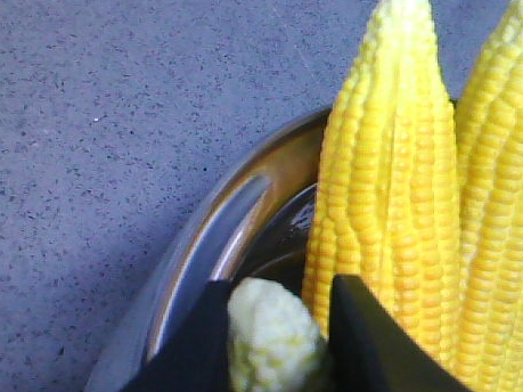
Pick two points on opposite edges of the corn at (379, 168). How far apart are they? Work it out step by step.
True size ~ 4.1 cm
Edge pixels: (320, 163), (455, 176)
Size in pixels = sqrt((455 - 320)**2 + (176 - 163)**2) = 136 px
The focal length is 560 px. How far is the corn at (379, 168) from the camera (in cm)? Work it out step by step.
Depth = focal length * true size / size in pixels = 560 * 4.1 / 136 = 16.9 cm
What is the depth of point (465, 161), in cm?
19.2
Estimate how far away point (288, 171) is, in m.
0.18
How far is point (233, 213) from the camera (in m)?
0.16
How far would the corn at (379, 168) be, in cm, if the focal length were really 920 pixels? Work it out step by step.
Depth = focal length * true size / size in pixels = 920 * 4.1 / 136 = 27.7 cm
